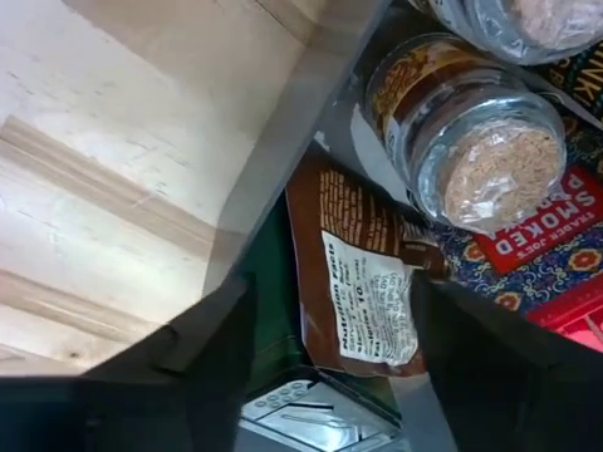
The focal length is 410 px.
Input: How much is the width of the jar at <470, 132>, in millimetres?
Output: Probably around 38 mm.
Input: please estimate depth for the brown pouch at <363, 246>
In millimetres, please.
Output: Maybe 146 mm.
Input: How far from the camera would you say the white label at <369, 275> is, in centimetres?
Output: Approximately 14.2 cm.
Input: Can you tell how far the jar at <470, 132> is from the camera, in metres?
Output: Close to 0.091 m.
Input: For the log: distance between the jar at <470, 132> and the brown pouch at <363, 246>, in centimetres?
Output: Around 6.4 cm, point to point.
